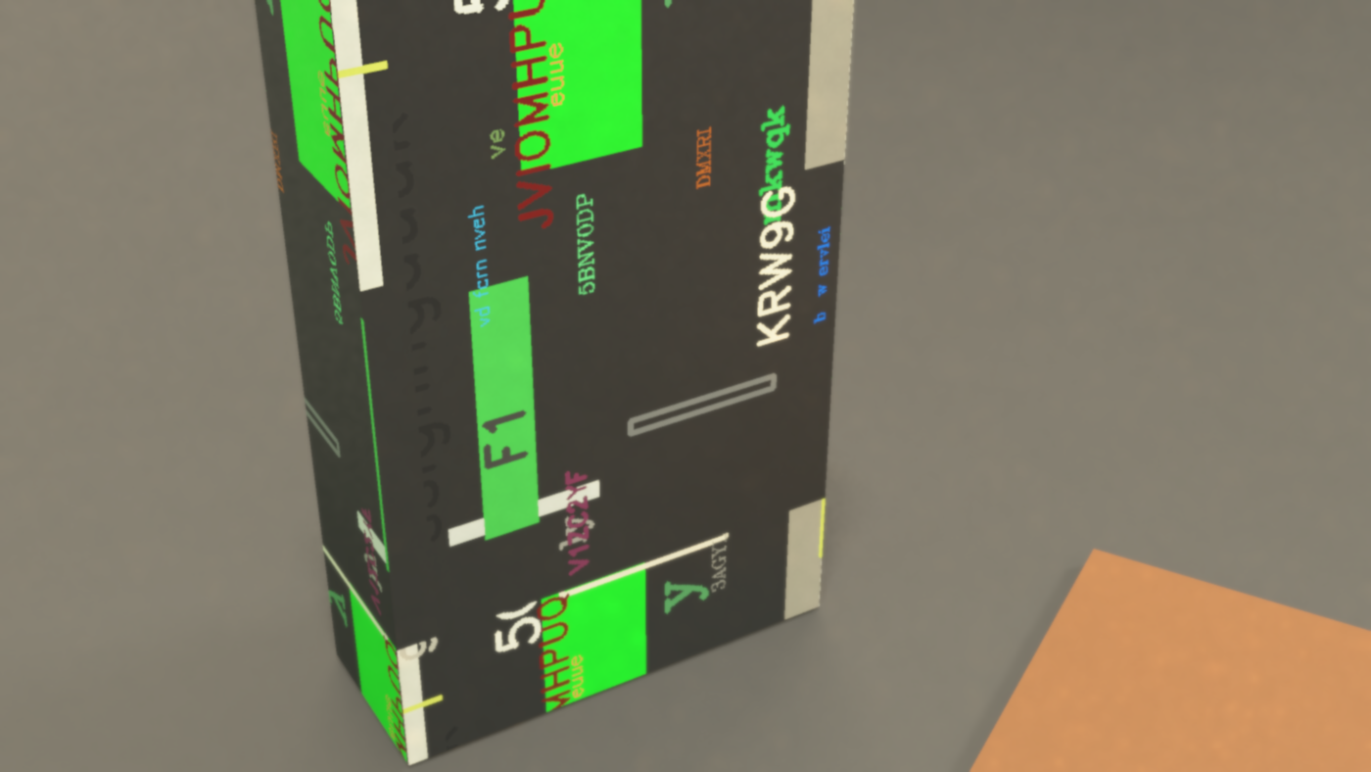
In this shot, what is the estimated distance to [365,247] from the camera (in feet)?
0.942

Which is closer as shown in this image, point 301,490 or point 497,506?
point 497,506

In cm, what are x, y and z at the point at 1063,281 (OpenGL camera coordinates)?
(10.5, 2.9, -50.8)

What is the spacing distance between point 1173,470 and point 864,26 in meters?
0.289

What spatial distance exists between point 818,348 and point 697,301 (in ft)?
0.107

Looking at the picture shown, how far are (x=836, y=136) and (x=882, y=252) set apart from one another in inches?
7.79

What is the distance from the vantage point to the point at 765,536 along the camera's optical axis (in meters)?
0.367

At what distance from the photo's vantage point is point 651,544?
0.351m

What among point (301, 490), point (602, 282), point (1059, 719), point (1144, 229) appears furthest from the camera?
point (1144, 229)

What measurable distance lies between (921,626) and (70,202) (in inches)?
11.99

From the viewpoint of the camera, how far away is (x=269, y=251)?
521 millimetres

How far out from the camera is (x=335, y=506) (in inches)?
13.42

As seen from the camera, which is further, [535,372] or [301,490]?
[301,490]

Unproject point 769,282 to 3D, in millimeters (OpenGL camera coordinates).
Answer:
(15, 19, -335)

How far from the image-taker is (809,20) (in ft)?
1.022

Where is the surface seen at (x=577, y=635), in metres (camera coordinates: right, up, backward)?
(-0.021, -0.048, -0.352)

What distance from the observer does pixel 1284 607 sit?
38.2 centimetres

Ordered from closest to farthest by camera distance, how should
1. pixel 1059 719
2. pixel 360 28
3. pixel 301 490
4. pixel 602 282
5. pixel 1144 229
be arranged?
pixel 360 28 → pixel 602 282 → pixel 1059 719 → pixel 301 490 → pixel 1144 229

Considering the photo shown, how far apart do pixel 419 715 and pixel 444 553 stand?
0.036 m

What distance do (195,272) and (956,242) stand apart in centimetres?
21.7

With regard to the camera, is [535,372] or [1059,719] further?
[1059,719]

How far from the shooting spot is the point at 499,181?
0.966 feet

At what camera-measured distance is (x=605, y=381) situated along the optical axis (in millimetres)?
326
